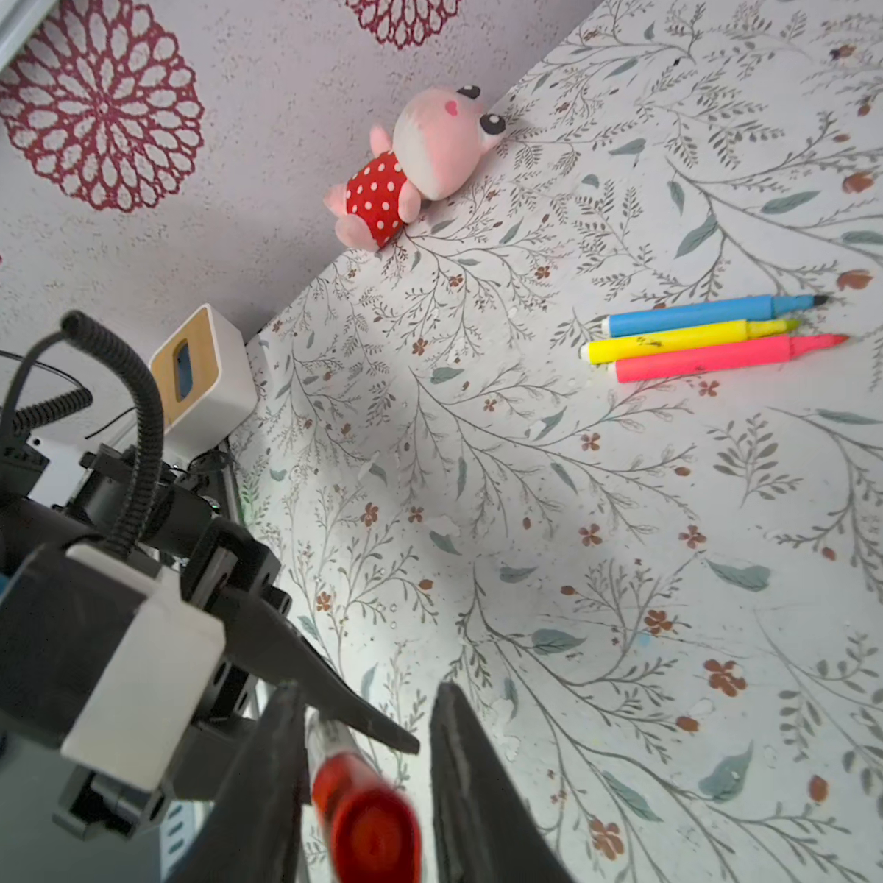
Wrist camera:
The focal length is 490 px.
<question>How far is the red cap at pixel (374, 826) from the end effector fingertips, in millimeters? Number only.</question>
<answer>17</answer>
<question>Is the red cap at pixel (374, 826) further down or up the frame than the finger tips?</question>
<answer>down</answer>
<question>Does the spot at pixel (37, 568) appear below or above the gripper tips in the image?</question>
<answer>above</answer>
